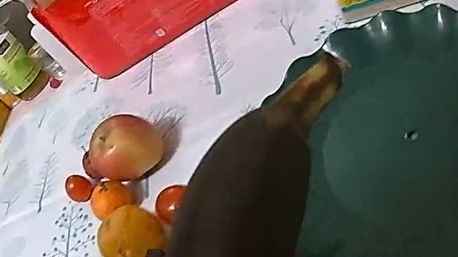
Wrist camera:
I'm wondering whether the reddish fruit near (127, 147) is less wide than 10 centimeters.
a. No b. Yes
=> b
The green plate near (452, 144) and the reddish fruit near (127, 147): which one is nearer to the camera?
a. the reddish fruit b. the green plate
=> b
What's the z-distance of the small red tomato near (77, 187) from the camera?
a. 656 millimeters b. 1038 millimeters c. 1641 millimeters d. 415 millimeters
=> d
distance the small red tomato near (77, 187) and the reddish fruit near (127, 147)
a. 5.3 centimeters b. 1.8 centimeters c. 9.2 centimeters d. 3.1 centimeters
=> c
